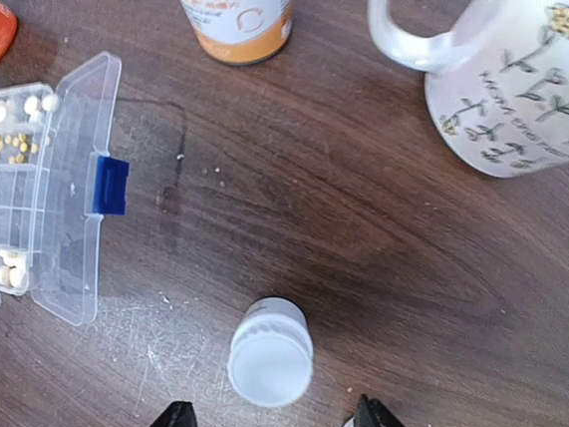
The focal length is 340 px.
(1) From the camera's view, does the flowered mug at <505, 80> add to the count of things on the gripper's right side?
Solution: yes
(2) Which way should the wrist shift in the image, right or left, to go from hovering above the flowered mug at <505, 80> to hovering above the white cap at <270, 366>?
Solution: left
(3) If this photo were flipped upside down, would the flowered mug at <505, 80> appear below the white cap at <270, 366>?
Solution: yes
